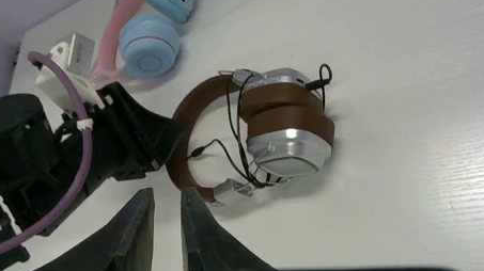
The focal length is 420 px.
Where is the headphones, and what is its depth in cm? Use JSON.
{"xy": [290, 140], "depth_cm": 35.9}
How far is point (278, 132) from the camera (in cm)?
36.4
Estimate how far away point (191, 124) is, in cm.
52.4
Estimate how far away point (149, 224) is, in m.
0.126
